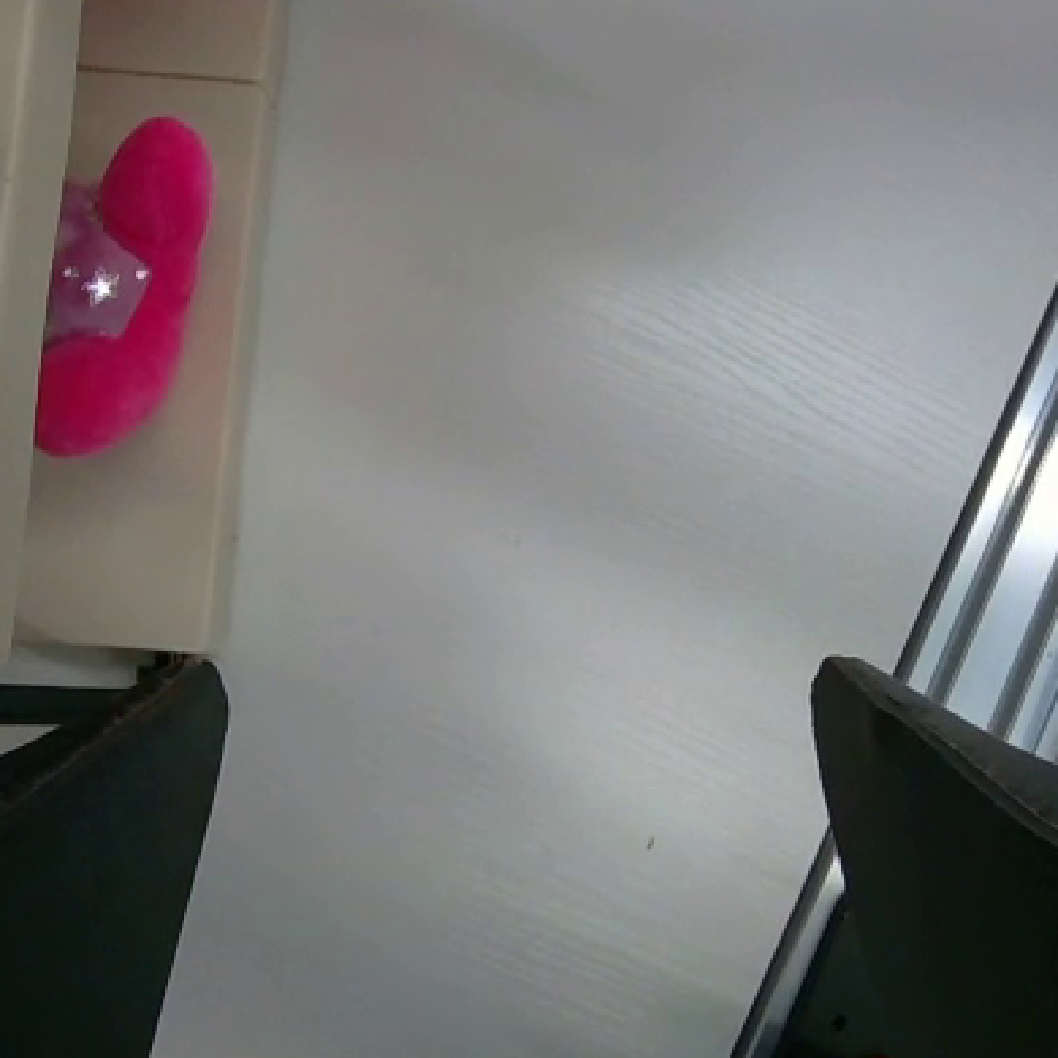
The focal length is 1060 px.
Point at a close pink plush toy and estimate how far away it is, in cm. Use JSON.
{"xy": [123, 280], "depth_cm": 35.8}
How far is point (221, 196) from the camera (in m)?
0.420
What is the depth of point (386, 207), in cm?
44.9
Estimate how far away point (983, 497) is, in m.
0.451
